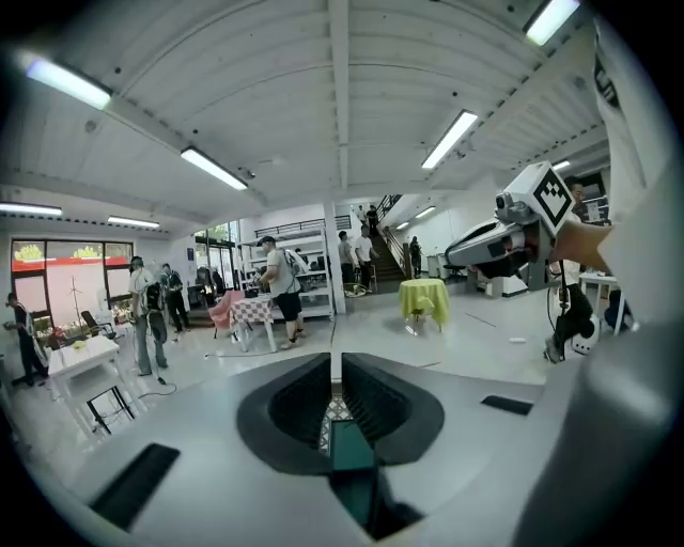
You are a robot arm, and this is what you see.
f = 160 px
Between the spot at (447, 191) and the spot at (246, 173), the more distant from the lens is the spot at (447, 191).
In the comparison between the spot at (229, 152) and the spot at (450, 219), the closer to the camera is the spot at (229, 152).
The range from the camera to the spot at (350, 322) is 2.95 meters.
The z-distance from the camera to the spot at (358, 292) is 3.19 meters.
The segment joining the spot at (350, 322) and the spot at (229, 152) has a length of 3.36 meters.
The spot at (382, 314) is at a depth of 3.09 meters.
